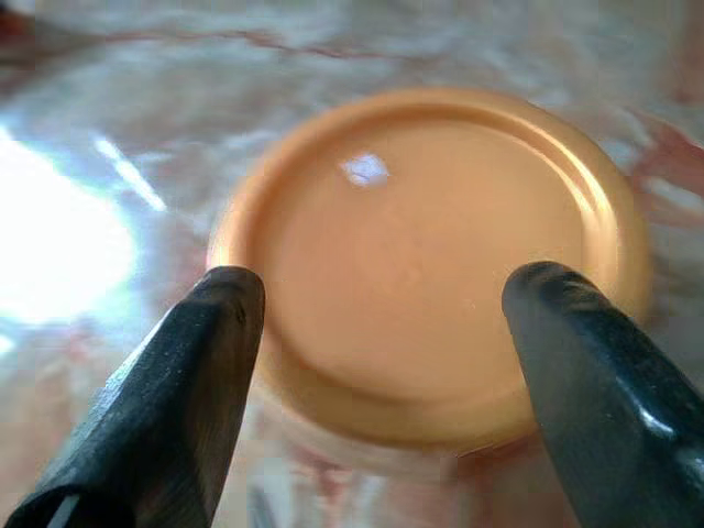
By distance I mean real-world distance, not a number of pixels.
Can you measure pixel (466, 424) to pixel (156, 184)? Round it.

The distance is about 9 inches.

From where the camera stands, is pixel (535, 211) or pixel (679, 138) closer?

Pixel (535, 211), I think.

Depth reading at pixel (149, 103)? Round it.

Roughly 12 inches.

Is pixel (156, 184) more in the foreground than pixel (466, 424)?

no

camera to pixel (678, 139) distance pls
Round it.

8 inches from the camera.

